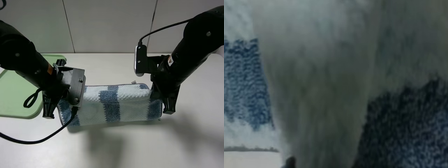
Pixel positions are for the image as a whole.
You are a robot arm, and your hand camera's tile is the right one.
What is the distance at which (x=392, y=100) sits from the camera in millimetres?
178

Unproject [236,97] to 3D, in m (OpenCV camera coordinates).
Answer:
(-0.051, 0.007, 0.214)

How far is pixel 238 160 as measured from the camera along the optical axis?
9.23 inches

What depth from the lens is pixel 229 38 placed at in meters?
0.208

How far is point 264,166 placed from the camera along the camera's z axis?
0.761 feet

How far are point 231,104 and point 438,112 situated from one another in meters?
0.103

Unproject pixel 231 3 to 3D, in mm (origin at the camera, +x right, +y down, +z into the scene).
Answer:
(-51, -39, 203)

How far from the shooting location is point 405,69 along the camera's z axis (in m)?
0.182

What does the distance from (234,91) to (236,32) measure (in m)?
0.030

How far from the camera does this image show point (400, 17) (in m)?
0.181

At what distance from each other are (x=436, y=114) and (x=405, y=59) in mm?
26

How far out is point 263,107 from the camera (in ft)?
0.698

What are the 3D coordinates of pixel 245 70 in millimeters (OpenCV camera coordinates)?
(-45, -7, 209)

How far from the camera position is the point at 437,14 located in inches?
7.20

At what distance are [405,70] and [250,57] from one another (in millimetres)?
76

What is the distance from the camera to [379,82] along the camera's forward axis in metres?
0.179
